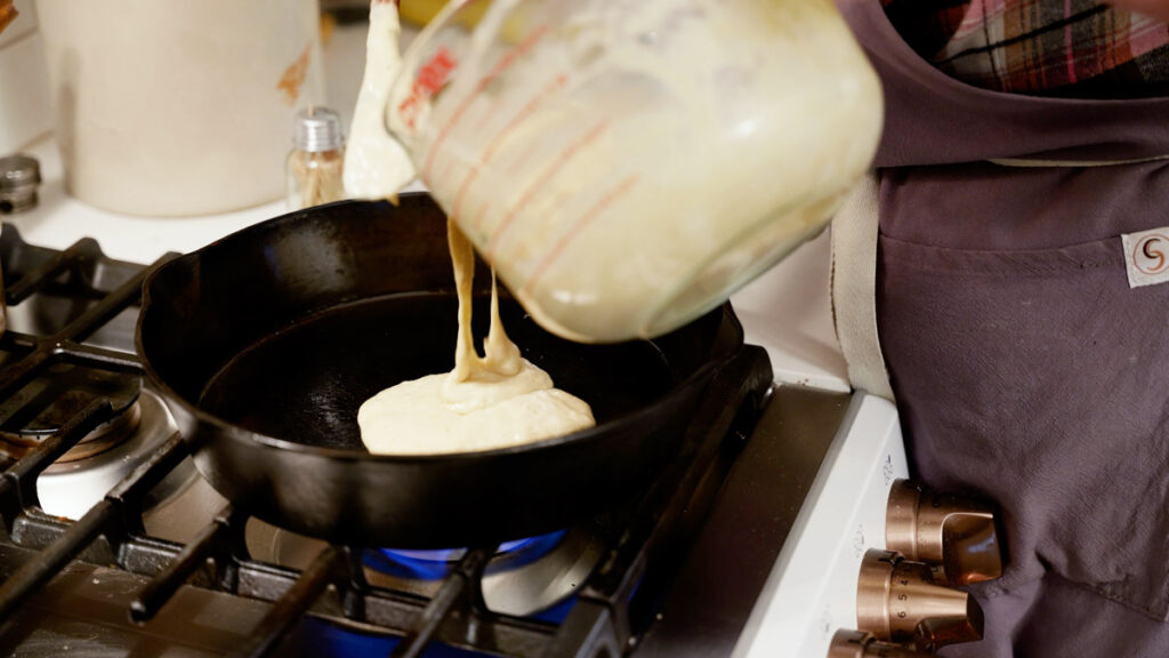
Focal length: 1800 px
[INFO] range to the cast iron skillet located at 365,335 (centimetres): 96.7
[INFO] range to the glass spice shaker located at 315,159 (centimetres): 106.4
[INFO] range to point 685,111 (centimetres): 65.5
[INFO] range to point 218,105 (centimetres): 110.2
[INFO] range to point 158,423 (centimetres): 93.8
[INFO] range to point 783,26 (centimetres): 67.2
